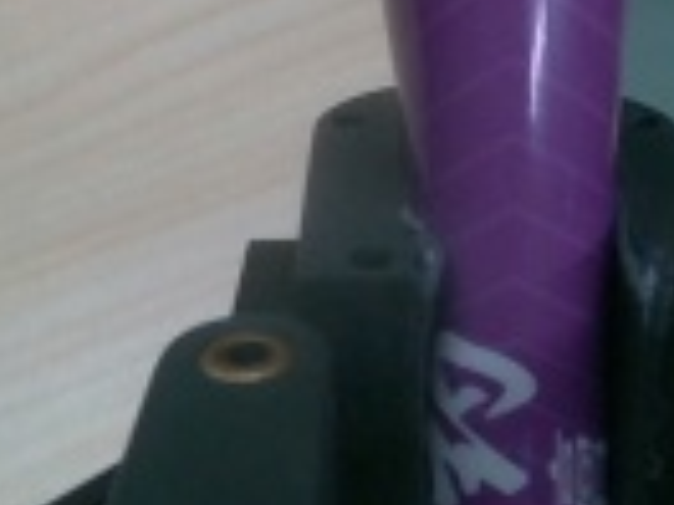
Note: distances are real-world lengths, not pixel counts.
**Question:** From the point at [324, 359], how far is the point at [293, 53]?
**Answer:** 203 mm

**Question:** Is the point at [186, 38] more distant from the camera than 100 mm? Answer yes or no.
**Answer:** yes

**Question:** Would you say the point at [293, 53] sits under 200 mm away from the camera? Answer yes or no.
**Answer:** no

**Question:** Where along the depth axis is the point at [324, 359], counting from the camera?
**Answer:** 73 mm

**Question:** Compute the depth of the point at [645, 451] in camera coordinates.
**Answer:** 82 mm

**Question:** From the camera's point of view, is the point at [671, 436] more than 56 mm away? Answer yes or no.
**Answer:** yes

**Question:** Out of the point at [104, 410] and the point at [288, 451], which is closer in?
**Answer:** the point at [288, 451]

